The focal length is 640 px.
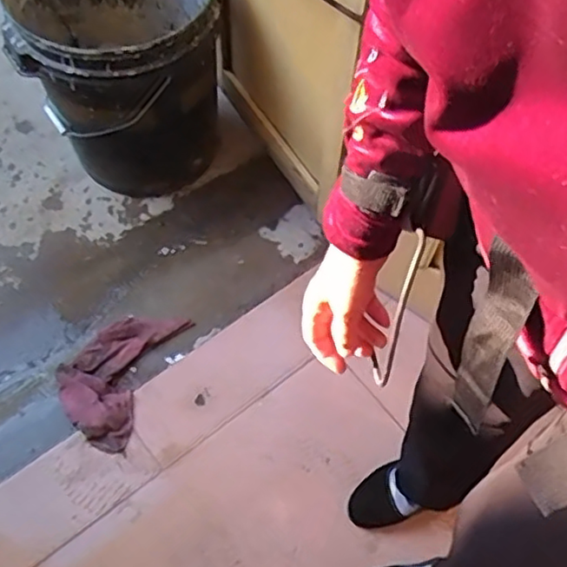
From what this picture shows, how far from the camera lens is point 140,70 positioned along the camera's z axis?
3.560ft

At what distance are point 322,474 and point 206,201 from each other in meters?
0.679

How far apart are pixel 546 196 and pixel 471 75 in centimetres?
4.9

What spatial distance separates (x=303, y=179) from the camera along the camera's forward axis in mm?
1322

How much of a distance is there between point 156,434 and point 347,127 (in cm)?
78.9

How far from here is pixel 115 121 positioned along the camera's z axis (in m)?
1.169

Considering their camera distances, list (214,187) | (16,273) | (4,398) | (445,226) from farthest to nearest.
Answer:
(214,187) → (16,273) → (4,398) → (445,226)

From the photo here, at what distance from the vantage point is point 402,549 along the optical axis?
1007 millimetres

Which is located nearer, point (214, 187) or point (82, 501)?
point (82, 501)

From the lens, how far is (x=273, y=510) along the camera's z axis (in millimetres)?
1068

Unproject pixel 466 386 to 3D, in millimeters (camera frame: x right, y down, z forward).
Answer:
(122, 69, 419)

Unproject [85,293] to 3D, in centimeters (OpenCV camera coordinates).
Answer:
(-40.6, 2.0, 132.8)

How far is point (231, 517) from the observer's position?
3.466 ft

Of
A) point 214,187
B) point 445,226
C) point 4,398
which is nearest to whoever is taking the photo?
point 445,226

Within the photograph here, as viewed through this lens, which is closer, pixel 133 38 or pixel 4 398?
pixel 4 398

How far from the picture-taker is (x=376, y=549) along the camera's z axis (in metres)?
1.025

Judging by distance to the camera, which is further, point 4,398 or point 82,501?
point 4,398

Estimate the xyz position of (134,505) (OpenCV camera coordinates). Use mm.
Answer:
(-245, 366, 1062)

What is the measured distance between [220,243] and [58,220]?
0.355 metres

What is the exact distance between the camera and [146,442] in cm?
111.2

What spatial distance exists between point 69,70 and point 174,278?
45.1cm

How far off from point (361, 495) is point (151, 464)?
35.9 centimetres

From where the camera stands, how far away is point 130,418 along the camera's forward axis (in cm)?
112.2
